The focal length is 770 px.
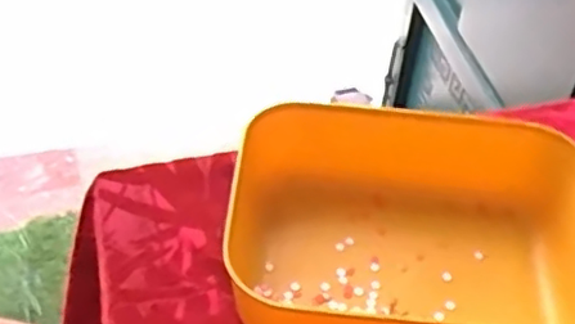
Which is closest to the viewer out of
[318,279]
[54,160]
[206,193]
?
[318,279]

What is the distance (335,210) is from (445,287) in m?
0.077

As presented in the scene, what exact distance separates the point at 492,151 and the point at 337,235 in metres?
0.103

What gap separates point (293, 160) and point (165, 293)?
10.5 centimetres

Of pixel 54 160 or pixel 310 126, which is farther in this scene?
pixel 54 160

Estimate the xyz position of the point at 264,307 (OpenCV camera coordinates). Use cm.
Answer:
(-1.1, 6.7, 35.5)

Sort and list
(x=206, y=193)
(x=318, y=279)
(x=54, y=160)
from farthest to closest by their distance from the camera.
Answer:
(x=54, y=160) > (x=206, y=193) > (x=318, y=279)

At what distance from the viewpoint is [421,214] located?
1.511 ft

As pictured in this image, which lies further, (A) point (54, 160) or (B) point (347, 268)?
(A) point (54, 160)

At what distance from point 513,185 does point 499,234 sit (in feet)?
0.100

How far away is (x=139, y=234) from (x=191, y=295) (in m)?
0.052

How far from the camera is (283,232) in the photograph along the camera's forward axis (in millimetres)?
442

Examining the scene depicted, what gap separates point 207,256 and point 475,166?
166 millimetres

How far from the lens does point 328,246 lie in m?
0.440

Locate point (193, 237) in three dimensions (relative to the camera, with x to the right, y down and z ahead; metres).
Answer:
(-0.054, 0.043, 0.440)

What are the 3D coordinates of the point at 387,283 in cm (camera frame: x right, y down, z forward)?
(5.5, 6.7, 42.7)

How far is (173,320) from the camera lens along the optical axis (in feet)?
1.326

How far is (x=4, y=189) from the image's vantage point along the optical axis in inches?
63.72

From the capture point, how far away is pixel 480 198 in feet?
1.528

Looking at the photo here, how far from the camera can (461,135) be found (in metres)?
0.448

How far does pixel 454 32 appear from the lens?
4.185ft

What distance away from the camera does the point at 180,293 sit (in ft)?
1.349
